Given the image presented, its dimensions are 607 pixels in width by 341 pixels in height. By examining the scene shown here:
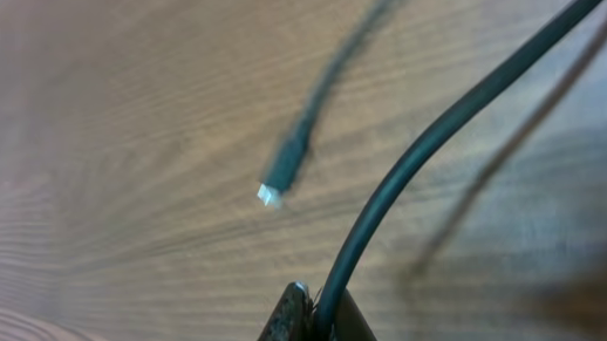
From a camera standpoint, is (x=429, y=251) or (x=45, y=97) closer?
(x=429, y=251)

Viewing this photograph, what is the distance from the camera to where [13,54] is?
16.38 inches

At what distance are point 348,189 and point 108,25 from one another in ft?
0.802

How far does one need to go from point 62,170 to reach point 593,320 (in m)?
0.350

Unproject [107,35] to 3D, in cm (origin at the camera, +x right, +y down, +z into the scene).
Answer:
(-14.6, -10.1, 29.0)

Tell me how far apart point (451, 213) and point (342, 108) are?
6.1 cm

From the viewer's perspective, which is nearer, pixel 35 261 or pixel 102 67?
pixel 102 67

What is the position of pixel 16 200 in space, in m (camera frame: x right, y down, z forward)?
(-0.266, 0.028, 0.369)

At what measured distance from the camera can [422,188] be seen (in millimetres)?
132

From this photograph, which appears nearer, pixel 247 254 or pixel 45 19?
pixel 247 254

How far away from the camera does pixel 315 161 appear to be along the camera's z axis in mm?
162

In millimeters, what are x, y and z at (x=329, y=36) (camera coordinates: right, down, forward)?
(12, -58, 163)

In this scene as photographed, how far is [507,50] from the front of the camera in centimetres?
11.8

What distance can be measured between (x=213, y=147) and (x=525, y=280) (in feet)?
0.505

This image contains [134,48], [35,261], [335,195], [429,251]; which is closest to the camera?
[429,251]

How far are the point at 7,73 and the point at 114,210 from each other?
0.281 meters

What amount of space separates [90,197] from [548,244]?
28.5cm

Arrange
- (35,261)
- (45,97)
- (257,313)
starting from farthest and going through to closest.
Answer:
(45,97) → (35,261) → (257,313)

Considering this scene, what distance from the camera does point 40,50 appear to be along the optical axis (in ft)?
1.215

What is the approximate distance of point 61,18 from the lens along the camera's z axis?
0.346m

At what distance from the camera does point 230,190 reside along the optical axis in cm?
19.3

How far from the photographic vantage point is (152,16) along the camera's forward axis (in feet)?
0.831

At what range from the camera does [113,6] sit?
11.34 inches
